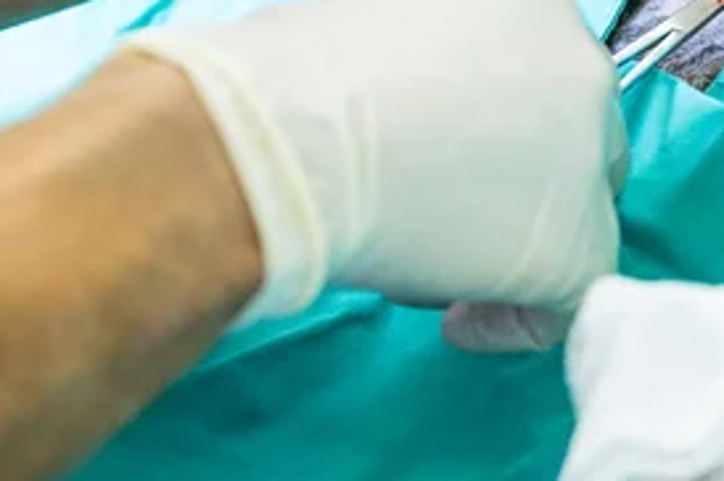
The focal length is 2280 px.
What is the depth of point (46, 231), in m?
0.532
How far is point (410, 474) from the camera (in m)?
0.620
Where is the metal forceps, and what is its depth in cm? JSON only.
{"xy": [677, 30], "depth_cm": 71.3}
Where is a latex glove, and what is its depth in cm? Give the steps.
Location: (424, 146)
Endpoints: (133, 46), (614, 210)
Size in the image = √((614 − 133)² + (210 − 46)²) = 508 px
True size ≈ 13.3 cm
Distance = focal length × true size / size in the image = 2280 × 13.3 / 508 = 59.7 cm
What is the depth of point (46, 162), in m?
0.544
